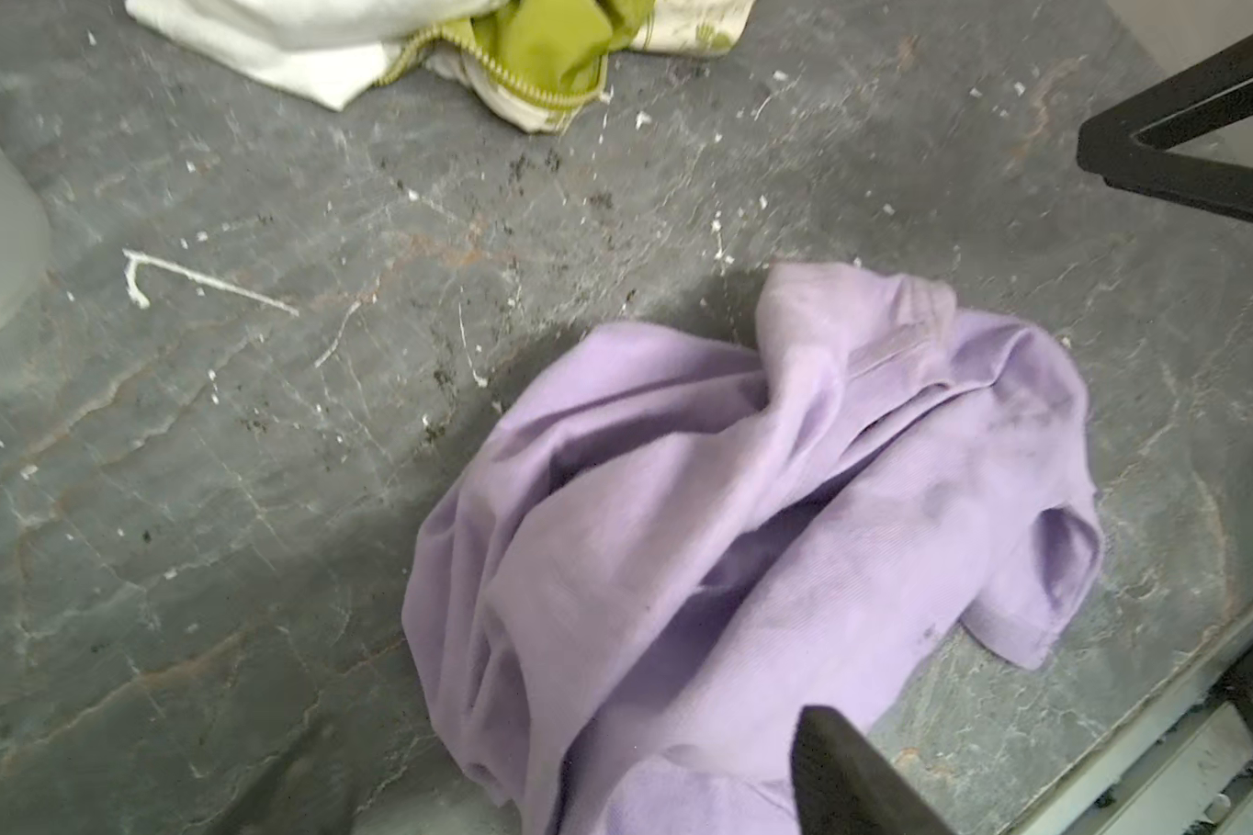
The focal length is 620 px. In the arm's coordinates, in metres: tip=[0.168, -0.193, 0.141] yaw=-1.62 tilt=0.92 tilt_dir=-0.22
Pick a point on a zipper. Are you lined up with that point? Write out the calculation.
Zipper: at (506, 80)
Where the gripper would land, going straight down: (495, 745)
Gap right in the image ≈ -0.007 m
Gap up in the image ≈ 0.265 m
Image right, in the arm's axes = (cos(yaw), sin(yaw)) = (cos(-1.62), sin(-1.62)) = (-0.049, -0.999)
Image up, in the arm's axes = (-sin(yaw), cos(yaw)) = (0.999, -0.049)
Move = gap right × image right + gap up × image up = -0.007 × (-0.049, -0.999) + 0.265 × (0.999, -0.049) = (0.265, -0.006) m
Target = tip + move = (0.168, -0.193) + (0.265, -0.006) = (0.433, -0.199) m
Length of the move = √(0.265² + (-0.006)²) = 0.265 m
Lined up (within 0.02 m)? 0.265 ≥ 0.02, so no
